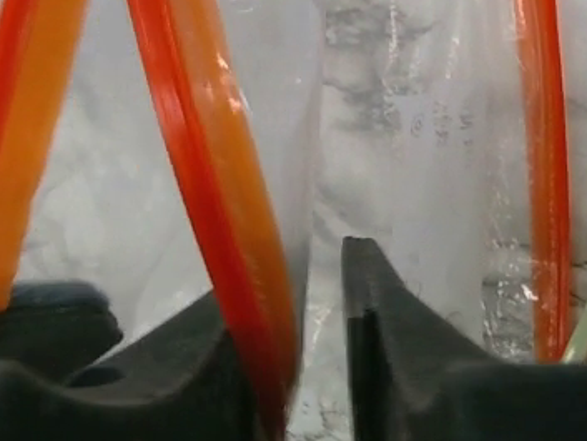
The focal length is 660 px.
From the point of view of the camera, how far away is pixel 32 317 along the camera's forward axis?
0.484 ft

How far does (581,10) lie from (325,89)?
127mm

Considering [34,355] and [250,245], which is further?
[34,355]

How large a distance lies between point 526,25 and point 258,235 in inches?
8.50

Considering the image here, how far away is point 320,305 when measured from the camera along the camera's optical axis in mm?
348

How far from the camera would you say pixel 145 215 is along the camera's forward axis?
41.4cm

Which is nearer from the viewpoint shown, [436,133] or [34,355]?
[34,355]

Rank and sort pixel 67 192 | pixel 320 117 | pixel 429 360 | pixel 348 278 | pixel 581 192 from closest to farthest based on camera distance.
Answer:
pixel 429 360 → pixel 348 278 → pixel 581 192 → pixel 320 117 → pixel 67 192

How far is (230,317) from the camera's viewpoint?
94 mm

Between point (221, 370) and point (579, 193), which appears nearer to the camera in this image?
point (221, 370)

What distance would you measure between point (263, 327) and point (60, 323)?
0.071 metres

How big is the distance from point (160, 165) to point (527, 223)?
0.222 m

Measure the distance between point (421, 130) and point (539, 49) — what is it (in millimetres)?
65

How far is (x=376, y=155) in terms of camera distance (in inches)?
12.51

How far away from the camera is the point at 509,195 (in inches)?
11.14

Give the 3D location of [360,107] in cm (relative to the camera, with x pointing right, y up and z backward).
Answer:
(3.3, 5.6, -31.9)

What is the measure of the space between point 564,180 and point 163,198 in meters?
0.236

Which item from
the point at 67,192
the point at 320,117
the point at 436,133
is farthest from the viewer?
the point at 67,192

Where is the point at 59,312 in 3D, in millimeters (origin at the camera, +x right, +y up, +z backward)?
(-52, -20, -152)

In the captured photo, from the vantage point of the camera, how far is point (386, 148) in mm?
314

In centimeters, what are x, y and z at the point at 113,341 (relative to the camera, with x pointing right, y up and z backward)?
(-4.3, -2.9, -16.4)

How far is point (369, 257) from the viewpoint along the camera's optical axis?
12.9 centimetres

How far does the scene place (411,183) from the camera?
1.015ft
